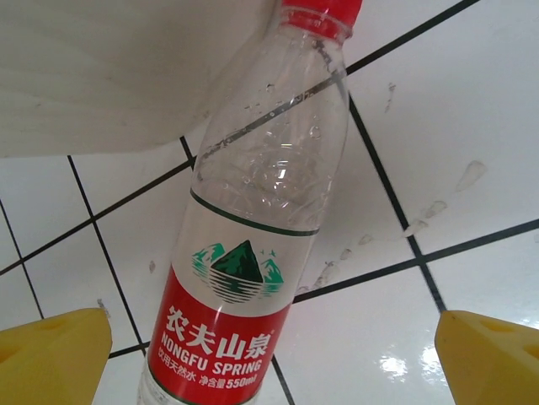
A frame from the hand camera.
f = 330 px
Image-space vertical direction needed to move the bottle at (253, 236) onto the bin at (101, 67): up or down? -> Up.
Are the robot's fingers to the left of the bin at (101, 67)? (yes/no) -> No.
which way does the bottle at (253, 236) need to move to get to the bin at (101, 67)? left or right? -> Left.
